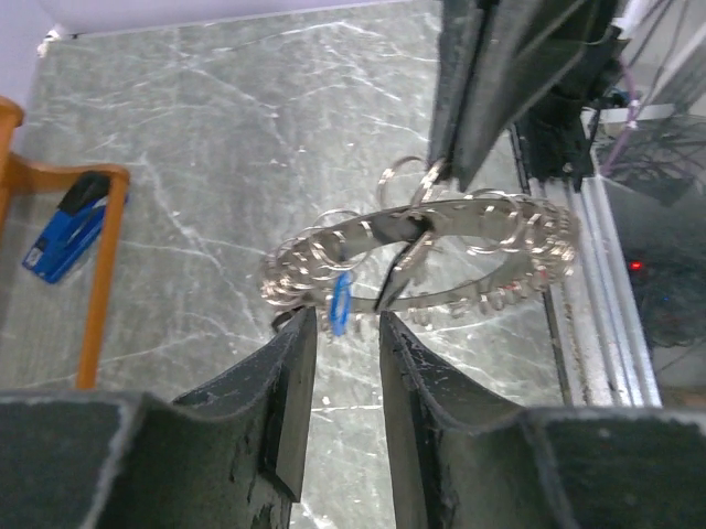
Q: The point at (352, 403) is how far from the camera? Report lengths in centimeters. Format: JSON
A: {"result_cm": 47.5}
Q: The point at (554, 303) is how far from the camera? Report lengths in centimeters. Format: JSON
A: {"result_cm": 49.4}
Q: The point at (76, 348) is how far from the camera? Report lengths in centimeters. Format: JSON
A: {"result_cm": 52.3}
Q: The point at (481, 202) is how far from the camera? Report lengths in centimeters. Format: JSON
A: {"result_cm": 14.5}
Q: The point at (581, 158) is how far from the camera? Report lengths in centimeters. Format: JSON
A: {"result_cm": 53.4}
Q: The point at (243, 94) is how far from the camera? Report lengths in centimeters. Format: JSON
A: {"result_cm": 63.4}
